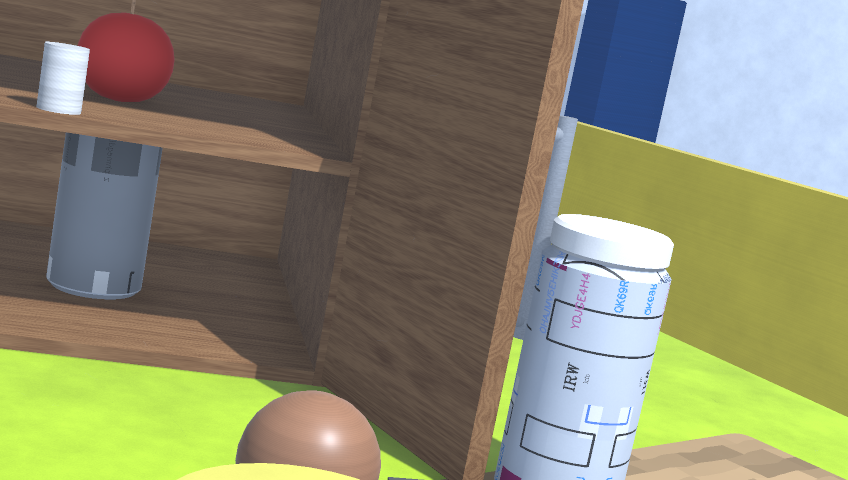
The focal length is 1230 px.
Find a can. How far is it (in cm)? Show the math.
Location: (103, 216)
Edges: (55, 211), (150, 225)
Span in pixels = √((150 − 55)² + (225 − 211)²) = 96 px
Actual span ≈ 6.4 cm
Depth = focal length × actual span ÷ span in pixels = 1230 × 6.4 ÷ 96 = 82.0 cm
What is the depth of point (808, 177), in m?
3.077
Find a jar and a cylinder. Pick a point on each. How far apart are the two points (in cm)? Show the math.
Jar: at (586, 351), depth ≈ 62.1 cm
Cylinder: at (62, 78), depth ≈ 72.6 cm
Offset across the image ≈ 33.1 cm
Depth offset = 72.6 − 62.1 = 10.5 cm
Straight-line distance = √(offset across the image² + depth offset²) = √(33.1² + 10.5²) = 34.7 cm
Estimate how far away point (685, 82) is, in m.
3.257
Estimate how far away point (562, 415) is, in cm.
62.9
